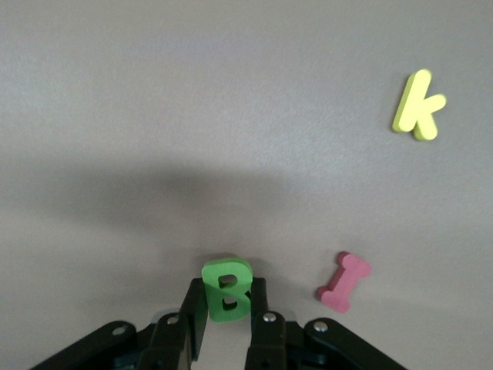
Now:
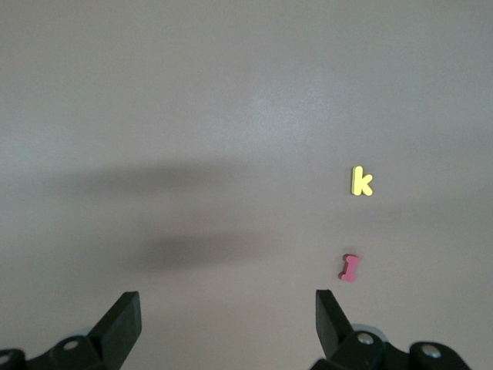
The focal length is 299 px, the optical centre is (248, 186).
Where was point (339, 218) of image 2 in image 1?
[352, 172]
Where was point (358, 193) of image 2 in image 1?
[407, 129]
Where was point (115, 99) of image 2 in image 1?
out of view
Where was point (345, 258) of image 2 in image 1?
[340, 259]
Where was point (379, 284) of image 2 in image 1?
[393, 337]
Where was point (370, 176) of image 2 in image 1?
[441, 99]
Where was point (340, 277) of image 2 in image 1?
[318, 297]
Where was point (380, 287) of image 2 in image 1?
[395, 345]
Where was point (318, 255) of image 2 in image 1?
[288, 235]
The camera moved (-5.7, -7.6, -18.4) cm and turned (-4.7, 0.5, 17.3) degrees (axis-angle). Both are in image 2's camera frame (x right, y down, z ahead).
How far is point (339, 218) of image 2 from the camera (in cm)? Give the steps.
Same point in image 1: (352, 172)
Lens distortion: small
With the camera's turn undone = (352, 172) rotated by (4.7, -0.5, -17.3) degrees = (338, 117)
Disparity in y = 117 - 218 = -101 px
Pixels from centre = 117 - 186 = -69 px
Depth = (focal length * move down - pixels from centre * move ahead) / disparity = (299 * (-7.6) - (-69) * (-18.4)) / (-101) = (-2272.4 - 1269.6) / (-101) = -3542 / (-101) = 35.1 cm
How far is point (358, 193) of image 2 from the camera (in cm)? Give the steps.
Same point in image 1: (407, 129)
Lens distortion: small
With the camera's turn undone = (407, 129) rotated by (4.7, -0.5, -17.3) degrees = (379, 58)
Disparity in y = 58 - 193 = -135 px
Pixels from centre = 58 - 186 = -128 px
Depth = (focal length * move down - pixels from centre * move ahead) / disparity = (299 * (-7.6) - (-128) * (-18.4)) / (-135) = (-2272.4 - 2355.2) / (-135) = -4627.6 / (-135) = 34.3 cm
